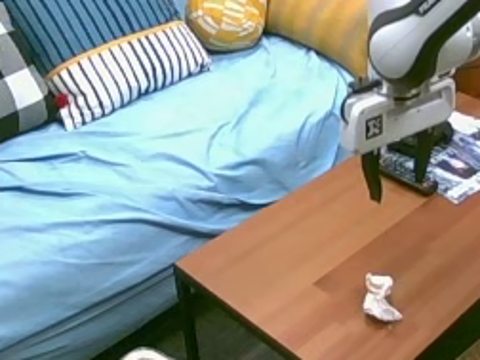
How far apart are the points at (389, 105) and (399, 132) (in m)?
0.050
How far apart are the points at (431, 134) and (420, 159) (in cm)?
4.4
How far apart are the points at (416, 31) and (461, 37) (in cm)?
8.2
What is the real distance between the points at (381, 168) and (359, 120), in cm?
10.4
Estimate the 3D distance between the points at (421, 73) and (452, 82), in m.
0.232
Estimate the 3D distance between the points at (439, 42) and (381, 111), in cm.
21.3
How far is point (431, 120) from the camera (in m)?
1.127
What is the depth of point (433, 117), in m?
1.126
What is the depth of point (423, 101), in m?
1.106
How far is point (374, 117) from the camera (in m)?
1.055
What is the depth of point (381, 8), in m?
0.994
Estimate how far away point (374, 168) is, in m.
1.103
